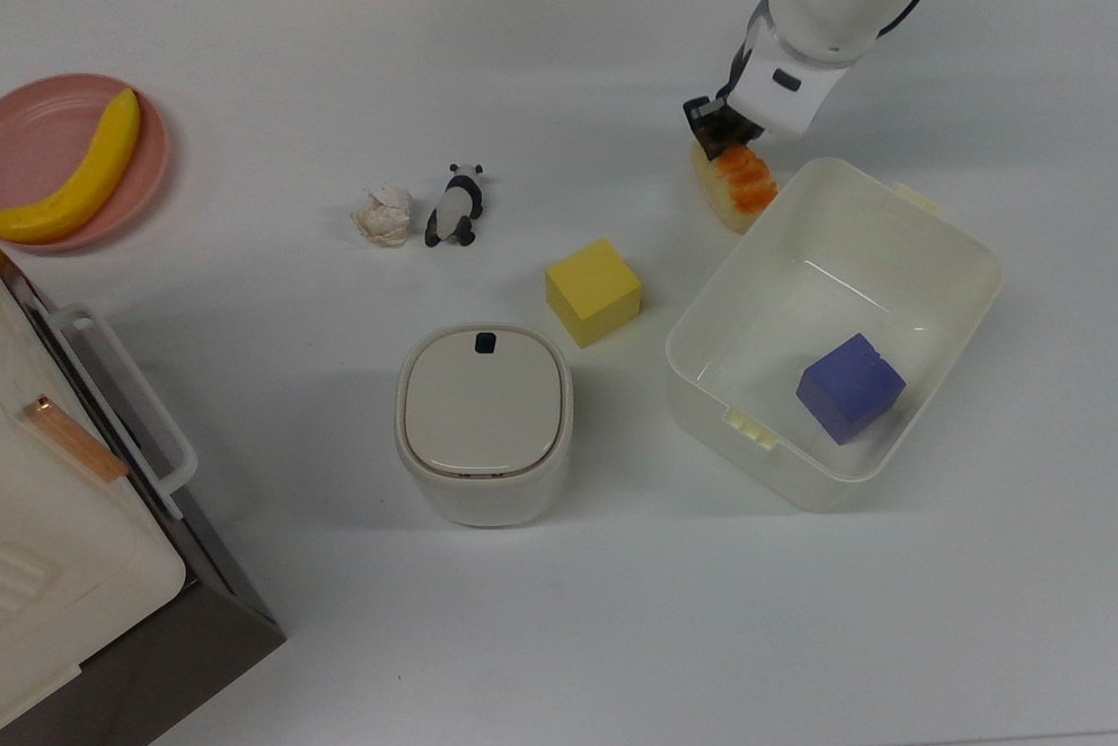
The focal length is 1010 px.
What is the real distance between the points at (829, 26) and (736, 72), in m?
0.134
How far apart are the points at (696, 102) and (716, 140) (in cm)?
6.4
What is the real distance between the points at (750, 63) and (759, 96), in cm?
2.6
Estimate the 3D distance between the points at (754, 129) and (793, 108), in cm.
17.3
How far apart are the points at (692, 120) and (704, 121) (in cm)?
1.1
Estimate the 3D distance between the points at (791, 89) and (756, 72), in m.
0.029
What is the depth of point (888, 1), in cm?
66.7
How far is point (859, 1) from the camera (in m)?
0.670
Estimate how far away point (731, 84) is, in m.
0.839
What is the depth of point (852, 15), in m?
0.683
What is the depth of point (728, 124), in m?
0.899
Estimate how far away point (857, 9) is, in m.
0.678
